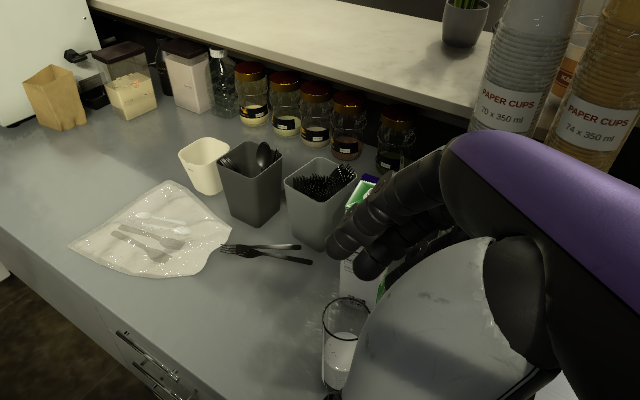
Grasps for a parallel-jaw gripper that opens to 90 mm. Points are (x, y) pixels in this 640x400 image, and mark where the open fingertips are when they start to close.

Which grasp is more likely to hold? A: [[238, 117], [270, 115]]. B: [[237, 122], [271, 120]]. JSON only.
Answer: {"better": "A", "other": "slips"}

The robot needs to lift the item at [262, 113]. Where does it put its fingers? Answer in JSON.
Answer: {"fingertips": [[238, 117], [270, 116]]}

